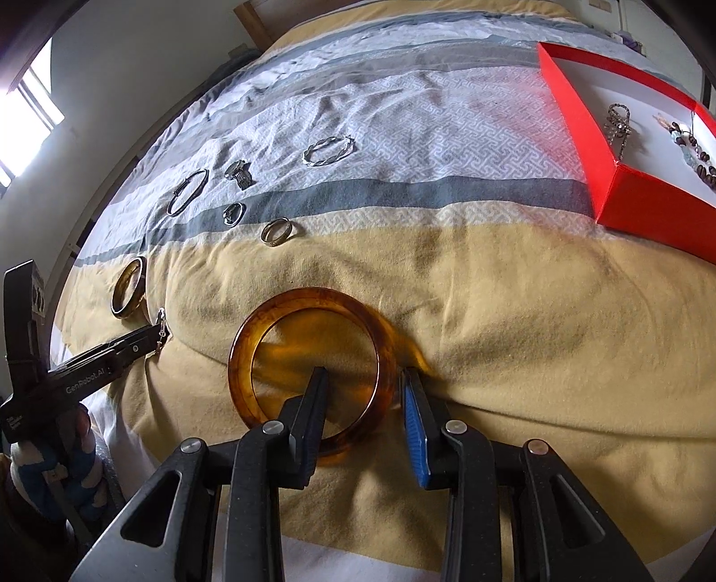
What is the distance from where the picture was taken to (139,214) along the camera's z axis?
326mm

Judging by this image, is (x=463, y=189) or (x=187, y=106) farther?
(x=187, y=106)

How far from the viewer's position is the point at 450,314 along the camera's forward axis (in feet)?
0.33

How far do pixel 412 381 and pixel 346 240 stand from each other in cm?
7.6

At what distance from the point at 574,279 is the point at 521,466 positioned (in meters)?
0.07

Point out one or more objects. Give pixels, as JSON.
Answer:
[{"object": "red box", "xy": [649, 207]}, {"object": "amber bangle", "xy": [309, 372]}]

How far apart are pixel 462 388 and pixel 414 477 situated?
0.04 meters

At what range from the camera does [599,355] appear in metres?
0.07

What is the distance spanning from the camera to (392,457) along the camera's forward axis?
8.9 cm

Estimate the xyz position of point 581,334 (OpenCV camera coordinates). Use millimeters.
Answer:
(78, 11, 76)

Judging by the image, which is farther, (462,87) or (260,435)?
(462,87)

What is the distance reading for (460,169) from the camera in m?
0.13

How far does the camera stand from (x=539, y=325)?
0.09 m

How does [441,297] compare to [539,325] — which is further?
[441,297]

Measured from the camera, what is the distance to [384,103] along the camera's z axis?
19.3 centimetres

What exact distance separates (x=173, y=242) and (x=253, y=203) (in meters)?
0.11

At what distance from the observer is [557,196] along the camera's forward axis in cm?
10.4

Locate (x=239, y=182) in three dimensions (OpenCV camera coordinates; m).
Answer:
(-0.110, -0.107, 0.206)
